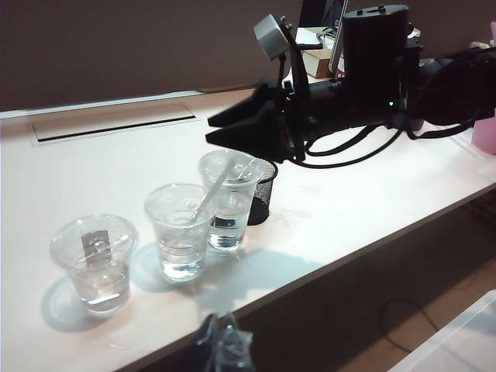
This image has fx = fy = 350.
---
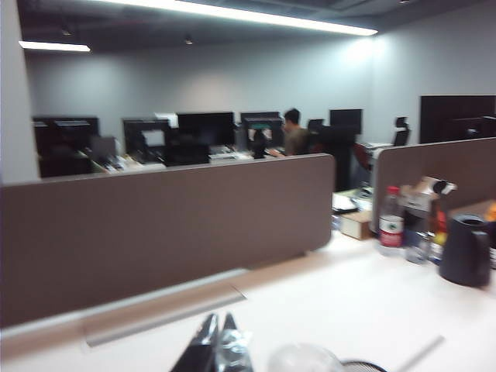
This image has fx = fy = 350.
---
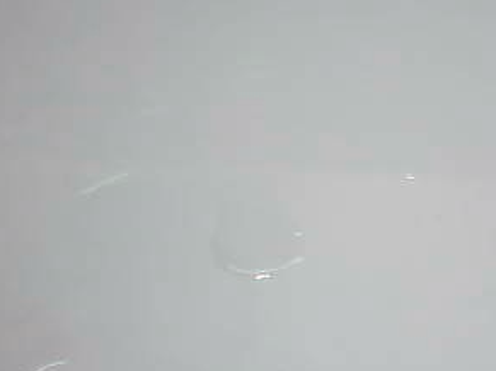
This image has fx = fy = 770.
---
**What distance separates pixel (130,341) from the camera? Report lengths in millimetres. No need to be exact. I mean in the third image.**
275 millimetres

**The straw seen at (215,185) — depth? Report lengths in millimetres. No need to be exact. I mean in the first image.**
491 millimetres

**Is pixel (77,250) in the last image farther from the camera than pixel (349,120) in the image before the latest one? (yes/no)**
no

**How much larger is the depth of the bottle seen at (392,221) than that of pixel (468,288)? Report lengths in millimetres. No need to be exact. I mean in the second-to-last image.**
215 millimetres

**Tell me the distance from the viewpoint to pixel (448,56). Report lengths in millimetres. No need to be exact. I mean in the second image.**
5033 millimetres

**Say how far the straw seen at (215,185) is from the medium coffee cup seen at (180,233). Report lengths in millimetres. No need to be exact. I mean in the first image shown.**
84 millimetres

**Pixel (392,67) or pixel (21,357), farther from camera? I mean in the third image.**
pixel (392,67)

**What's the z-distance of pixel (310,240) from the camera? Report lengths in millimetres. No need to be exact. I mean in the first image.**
626 millimetres

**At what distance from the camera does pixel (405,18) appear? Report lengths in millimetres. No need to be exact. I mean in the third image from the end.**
327 millimetres

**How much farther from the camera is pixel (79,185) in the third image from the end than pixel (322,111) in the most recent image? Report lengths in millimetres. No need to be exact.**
287 millimetres

